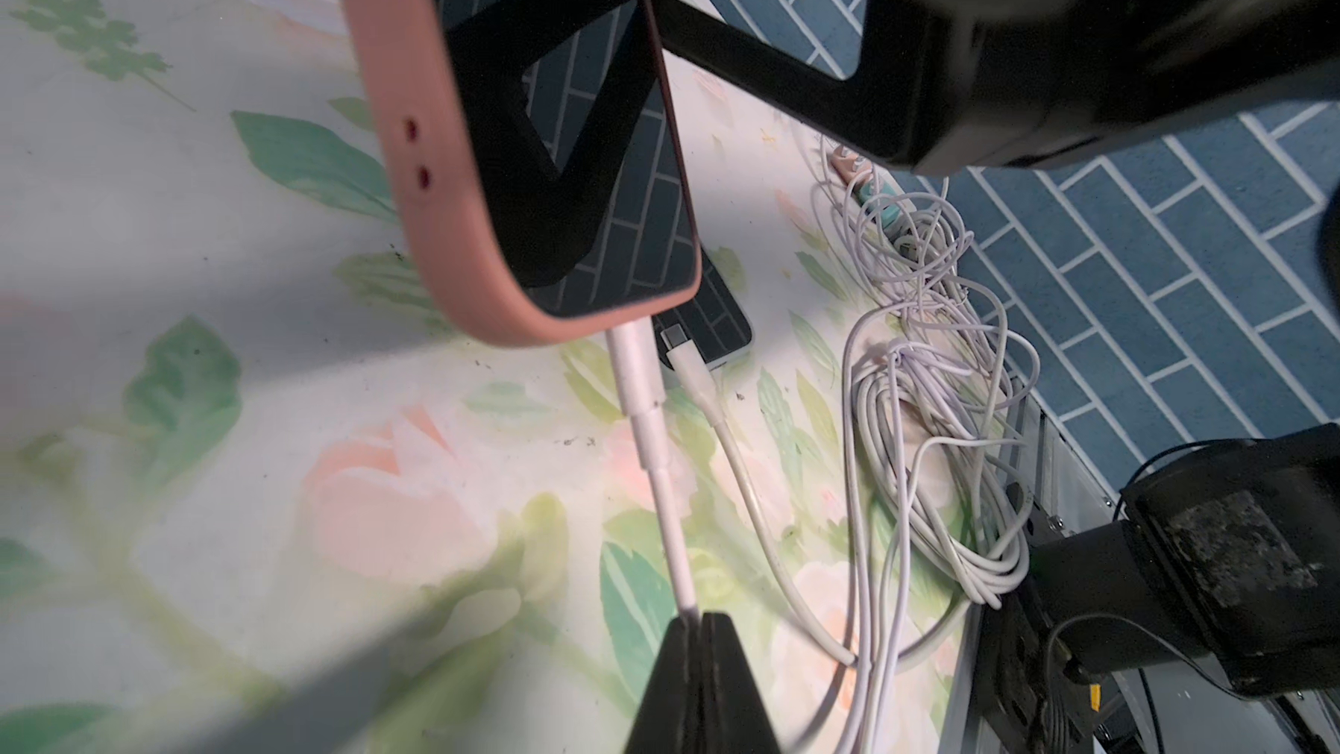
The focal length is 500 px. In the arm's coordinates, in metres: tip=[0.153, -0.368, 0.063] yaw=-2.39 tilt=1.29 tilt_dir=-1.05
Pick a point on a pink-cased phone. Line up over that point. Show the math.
Pink-cased phone: pixel (414, 155)
Spot straight below the gripper: (562, 676)
Offset right in the image ≈ -0.071 m
Offset up in the image ≈ 0.020 m
Image right, in the arm's axes = (cos(yaw), sin(yaw)) = (cos(-2.39), sin(-2.39)) = (-0.731, -0.683)
Image up, in the arm's axes = (-sin(yaw), cos(yaw)) = (0.683, -0.731)
Move = offset right × image right + offset up × image up = -0.071 × (-0.731, -0.683) + 0.020 × (0.683, -0.731) = (0.066, 0.034) m
Goal = tip + move = (0.153, -0.368) + (0.066, 0.034) = (0.219, -0.334) m
Distance to move = √(0.066² + 0.034²) = 0.074 m
Lined up already (within 0.02 m)? 0.074 ≥ 0.02, so no
